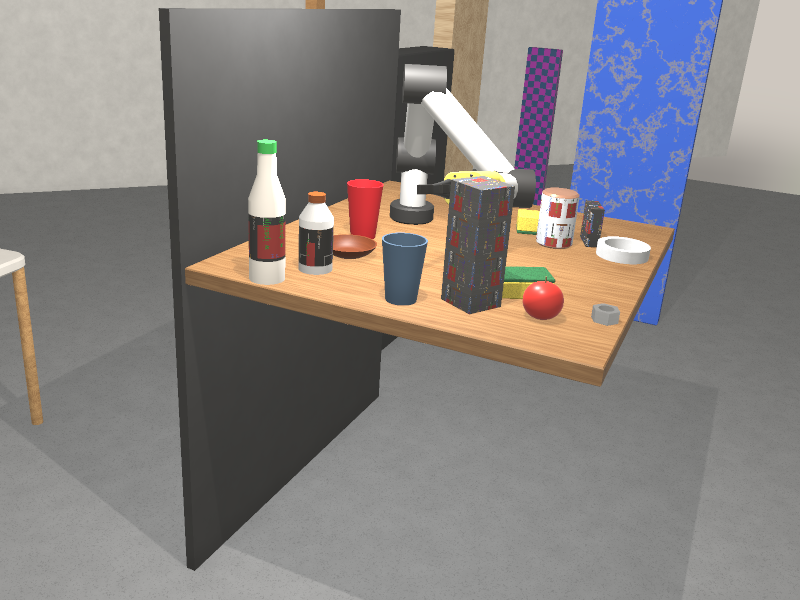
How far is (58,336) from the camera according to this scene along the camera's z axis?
2.53m

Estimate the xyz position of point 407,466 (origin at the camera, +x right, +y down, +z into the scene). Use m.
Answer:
(0.019, 0.418, 1.965)

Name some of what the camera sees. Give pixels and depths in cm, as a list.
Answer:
- cup [403,266]: 121.5 cm
- bottle [267,220]: 125.5 cm

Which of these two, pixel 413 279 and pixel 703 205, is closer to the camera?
pixel 413 279

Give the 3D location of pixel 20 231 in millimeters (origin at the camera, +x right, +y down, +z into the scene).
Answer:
(-1688, -305, 3486)

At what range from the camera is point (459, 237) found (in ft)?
3.99

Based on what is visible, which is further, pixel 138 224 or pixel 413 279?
pixel 138 224

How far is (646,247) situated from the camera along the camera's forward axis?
1542 mm

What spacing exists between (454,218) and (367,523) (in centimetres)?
83.5

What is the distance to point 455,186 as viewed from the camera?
120.4cm

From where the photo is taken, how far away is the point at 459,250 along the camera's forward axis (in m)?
1.22

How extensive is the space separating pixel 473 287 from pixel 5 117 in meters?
3.52

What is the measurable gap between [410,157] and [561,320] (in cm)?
56.6

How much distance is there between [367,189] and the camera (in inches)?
59.23

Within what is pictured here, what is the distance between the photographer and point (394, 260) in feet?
3.98

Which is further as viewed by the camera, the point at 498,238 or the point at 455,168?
the point at 455,168

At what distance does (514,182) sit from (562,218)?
0.499ft

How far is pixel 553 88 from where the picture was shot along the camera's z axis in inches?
145.53
